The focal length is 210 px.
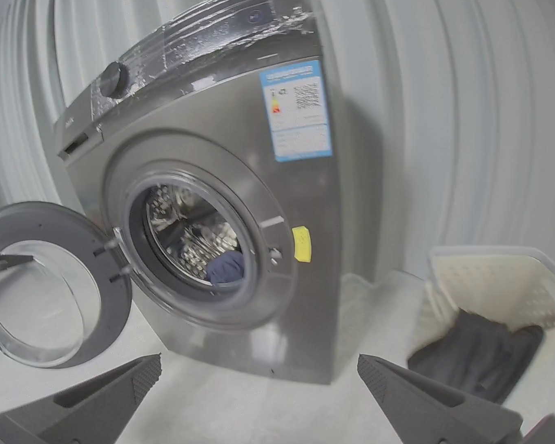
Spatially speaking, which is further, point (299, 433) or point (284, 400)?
point (284, 400)

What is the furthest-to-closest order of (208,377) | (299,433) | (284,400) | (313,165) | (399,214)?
1. (399,214)
2. (208,377)
3. (284,400)
4. (299,433)
5. (313,165)

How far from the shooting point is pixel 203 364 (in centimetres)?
61.4

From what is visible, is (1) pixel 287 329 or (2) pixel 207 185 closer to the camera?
(2) pixel 207 185

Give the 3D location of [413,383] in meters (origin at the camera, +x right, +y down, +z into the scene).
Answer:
(0.056, 0.061, 0.062)

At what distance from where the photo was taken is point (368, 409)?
42.0cm

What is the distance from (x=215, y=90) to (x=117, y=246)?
43.2cm

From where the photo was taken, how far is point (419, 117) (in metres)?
0.654

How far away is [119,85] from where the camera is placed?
0.250 meters

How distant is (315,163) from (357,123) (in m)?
0.560

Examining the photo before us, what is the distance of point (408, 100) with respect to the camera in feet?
2.152

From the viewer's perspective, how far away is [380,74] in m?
0.581

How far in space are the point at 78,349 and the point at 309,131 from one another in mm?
708

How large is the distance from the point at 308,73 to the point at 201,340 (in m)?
0.647

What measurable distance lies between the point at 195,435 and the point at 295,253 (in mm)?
598

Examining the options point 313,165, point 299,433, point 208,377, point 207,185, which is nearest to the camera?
point 313,165

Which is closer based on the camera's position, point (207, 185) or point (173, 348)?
point (207, 185)

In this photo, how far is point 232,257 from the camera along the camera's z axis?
0.589 meters

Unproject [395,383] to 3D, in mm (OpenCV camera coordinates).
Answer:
(50, 63, 65)

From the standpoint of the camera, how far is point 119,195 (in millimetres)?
380

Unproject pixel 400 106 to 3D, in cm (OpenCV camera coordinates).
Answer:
(44.0, -41.8, 67.3)

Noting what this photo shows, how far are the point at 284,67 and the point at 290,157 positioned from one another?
107 mm

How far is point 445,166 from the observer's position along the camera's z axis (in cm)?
65.3
